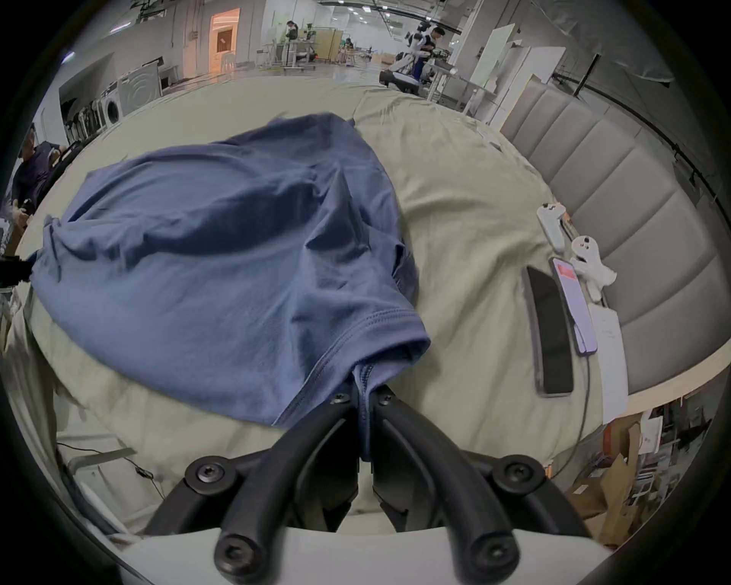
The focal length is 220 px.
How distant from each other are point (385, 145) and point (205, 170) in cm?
27.3

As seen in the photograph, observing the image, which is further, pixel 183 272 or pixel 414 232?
pixel 414 232

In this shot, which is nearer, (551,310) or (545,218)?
(551,310)

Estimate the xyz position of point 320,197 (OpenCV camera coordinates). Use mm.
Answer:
(-43, -90, 190)

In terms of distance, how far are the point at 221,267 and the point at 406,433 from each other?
179 mm

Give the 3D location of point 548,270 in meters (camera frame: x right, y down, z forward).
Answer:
(0.284, -0.035, 0.257)

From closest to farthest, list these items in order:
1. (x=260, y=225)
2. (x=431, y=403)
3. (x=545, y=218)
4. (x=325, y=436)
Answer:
(x=325, y=436)
(x=431, y=403)
(x=260, y=225)
(x=545, y=218)

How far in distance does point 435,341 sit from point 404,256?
0.073 m

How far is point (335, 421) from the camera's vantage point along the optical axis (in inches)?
2.93

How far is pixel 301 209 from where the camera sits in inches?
7.31

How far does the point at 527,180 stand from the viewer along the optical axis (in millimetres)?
423

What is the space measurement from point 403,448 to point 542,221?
46.8 cm

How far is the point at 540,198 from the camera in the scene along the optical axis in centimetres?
38.9

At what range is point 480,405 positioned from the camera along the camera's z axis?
144 mm

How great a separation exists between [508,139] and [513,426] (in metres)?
1.033

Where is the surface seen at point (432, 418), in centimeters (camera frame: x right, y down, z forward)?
(4.8, 9.0, 13.3)

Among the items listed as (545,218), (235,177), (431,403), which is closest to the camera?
(431,403)

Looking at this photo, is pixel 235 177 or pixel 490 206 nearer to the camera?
pixel 235 177

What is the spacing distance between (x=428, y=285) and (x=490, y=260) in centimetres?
10.2

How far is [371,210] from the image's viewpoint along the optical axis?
20.3cm

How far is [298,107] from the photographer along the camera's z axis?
1.102 ft

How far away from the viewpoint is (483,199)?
0.287m

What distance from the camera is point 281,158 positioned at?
22.3cm
